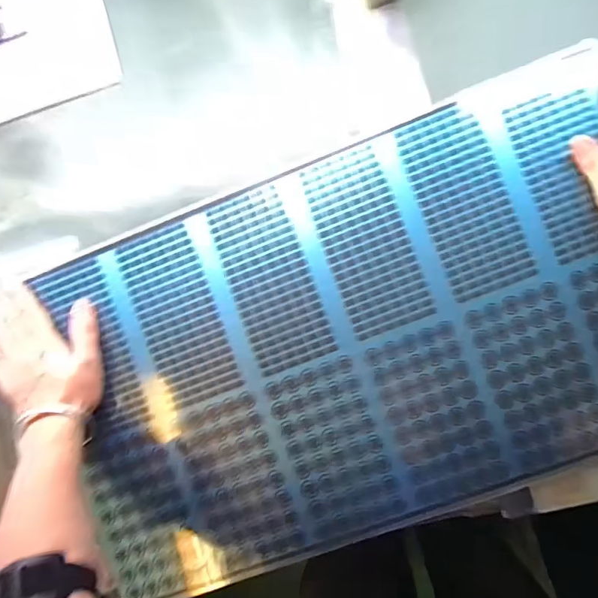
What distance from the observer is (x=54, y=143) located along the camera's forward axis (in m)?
0.526

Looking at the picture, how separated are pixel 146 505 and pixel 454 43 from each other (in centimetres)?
65.5

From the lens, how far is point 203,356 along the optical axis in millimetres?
439

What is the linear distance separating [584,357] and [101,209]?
0.567m

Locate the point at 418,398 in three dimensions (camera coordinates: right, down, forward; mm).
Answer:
(113, 94, 380)

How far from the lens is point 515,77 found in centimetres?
39.1

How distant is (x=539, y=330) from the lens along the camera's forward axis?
1.175 feet

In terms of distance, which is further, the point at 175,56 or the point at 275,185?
the point at 175,56

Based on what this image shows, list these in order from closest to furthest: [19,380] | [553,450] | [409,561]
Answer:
[553,450] → [19,380] → [409,561]

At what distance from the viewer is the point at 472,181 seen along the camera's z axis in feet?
1.258

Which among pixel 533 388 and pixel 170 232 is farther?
pixel 170 232

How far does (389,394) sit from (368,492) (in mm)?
95

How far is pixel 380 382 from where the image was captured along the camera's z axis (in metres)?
0.390

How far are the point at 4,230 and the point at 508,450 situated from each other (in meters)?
0.568

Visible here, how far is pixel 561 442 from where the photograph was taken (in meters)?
0.344

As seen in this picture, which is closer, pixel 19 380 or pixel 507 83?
pixel 507 83

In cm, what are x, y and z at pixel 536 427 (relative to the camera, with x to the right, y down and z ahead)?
(21.6, 11.8, 35.2)

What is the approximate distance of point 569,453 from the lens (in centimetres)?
34.1

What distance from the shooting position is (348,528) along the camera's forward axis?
0.389 m

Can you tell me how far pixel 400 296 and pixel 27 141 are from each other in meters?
0.432

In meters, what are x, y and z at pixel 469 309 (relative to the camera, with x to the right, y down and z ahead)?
(0.158, 0.010, 0.374)

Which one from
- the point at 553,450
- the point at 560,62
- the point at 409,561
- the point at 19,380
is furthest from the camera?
the point at 409,561

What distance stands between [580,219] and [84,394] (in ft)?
1.616
